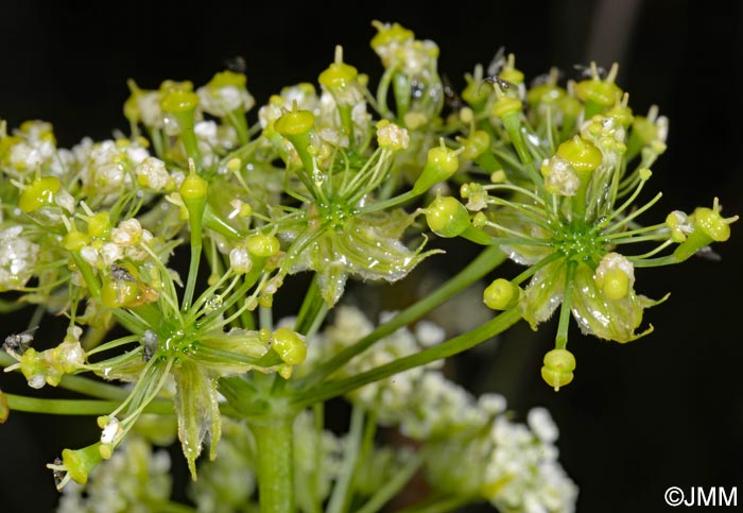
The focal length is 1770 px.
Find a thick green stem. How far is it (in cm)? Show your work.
Position in the image: (411, 360)
Endpoints: (294, 405), (519, 318)
Size in the image = sqrt((519 - 294)^2 + (405 - 318)^2) = 241 px
Real size: about 1.5 cm
Depth = focal length * real size / size in the image = 1770 * 1.5 / 241 = 11.0 cm
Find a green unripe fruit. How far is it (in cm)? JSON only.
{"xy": [705, 231], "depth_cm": 10.7}
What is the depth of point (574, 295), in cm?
11.0
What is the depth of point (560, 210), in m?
0.111
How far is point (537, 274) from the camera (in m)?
0.110
